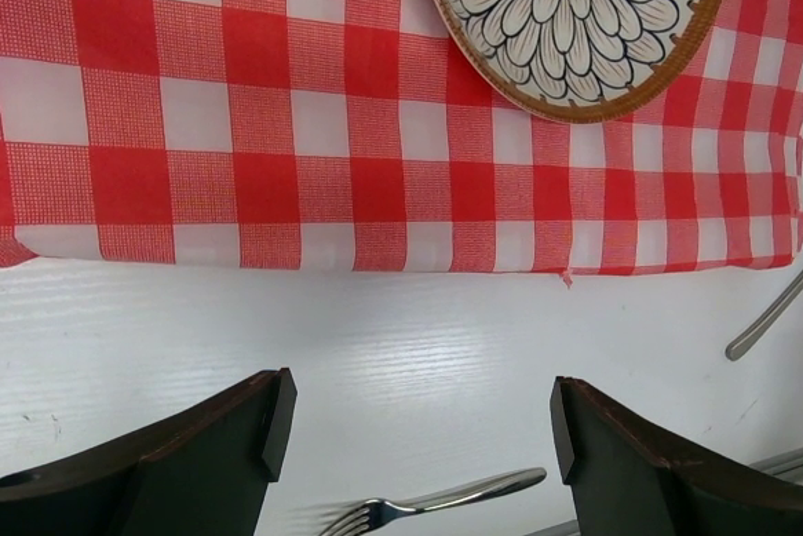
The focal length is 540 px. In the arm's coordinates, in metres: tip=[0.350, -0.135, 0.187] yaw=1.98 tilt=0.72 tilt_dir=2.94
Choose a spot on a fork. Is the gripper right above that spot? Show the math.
Fork: pixel (375, 513)
Where the gripper would land: (289, 269)
Gap right in the image ≈ 0.045 m
Gap up in the image ≈ -0.178 m
Image right, in the arm's axes = (cos(yaw), sin(yaw)) = (cos(1.98), sin(1.98)) = (-0.398, 0.917)
Image up, in the arm's axes = (-sin(yaw), cos(yaw)) = (-0.917, -0.398)
Move = gap right × image right + gap up × image up = 0.045 × (-0.398, 0.917) + (-0.178) × (-0.917, -0.398) = (0.145, 0.112) m
Goal = tip + move = (0.350, -0.135) + (0.145, 0.112) = (0.495, -0.023) m
Length of the move = √(0.145² + 0.112²) = 0.183 m
Lined up (within 0.02 m)? 0.183 ≥ 0.02, so no
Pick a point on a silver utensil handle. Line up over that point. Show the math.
Silver utensil handle: pixel (518, 480)
Where the gripper would land: (289, 269)
Gap right in the image ≈ 0.164 m
Gap up in the image ≈ -0.185 m
Image right, in the arm's axes = (cos(yaw), sin(yaw)) = (cos(1.98), sin(1.98)) = (-0.398, 0.917)
Image up, in the arm's axes = (-sin(yaw), cos(yaw)) = (-0.917, -0.398)
Move = gap right × image right + gap up × image up = 0.164 × (-0.398, 0.917) + (-0.185) × (-0.917, -0.398) = (0.104, 0.224) m
Goal = tip + move = (0.350, -0.135) + (0.104, 0.224) = (0.454, 0.089) m
Length of the move = √(0.104² + 0.224²) = 0.247 m
Lined up before moving (within 0.02 m)? 0.247 ≥ 0.02, so no
